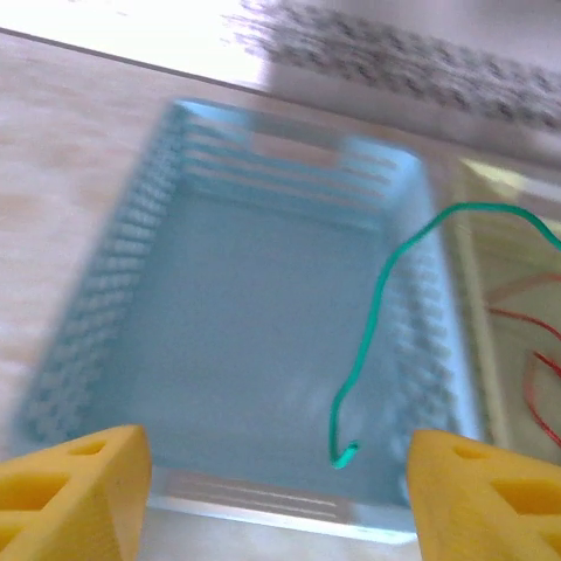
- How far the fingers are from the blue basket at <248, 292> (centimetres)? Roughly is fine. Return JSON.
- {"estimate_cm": 26}
